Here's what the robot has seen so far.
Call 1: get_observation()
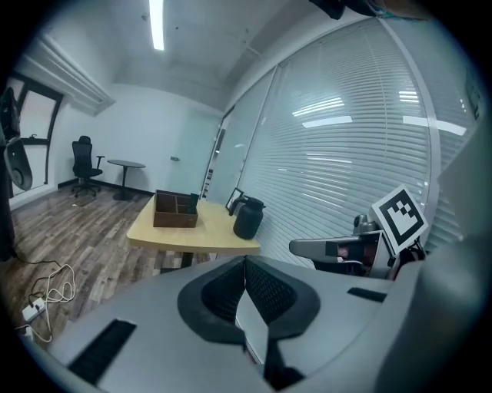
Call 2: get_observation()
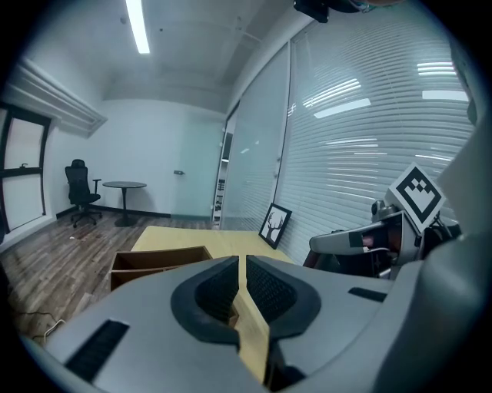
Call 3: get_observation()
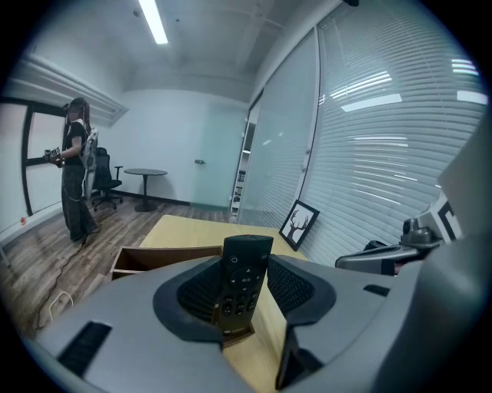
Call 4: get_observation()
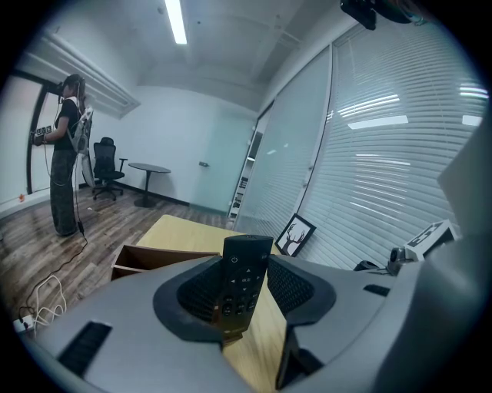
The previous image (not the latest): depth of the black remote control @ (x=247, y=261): 0.1 m.
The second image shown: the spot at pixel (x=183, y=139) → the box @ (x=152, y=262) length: 2.6 m.
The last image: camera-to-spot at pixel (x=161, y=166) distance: 2.2 m.
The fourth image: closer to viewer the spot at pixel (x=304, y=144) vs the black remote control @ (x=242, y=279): The black remote control @ (x=242, y=279).
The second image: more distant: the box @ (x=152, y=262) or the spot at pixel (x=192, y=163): The spot at pixel (x=192, y=163).
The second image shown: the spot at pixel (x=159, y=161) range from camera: 2.0 m.
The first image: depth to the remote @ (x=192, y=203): 0.5 m.
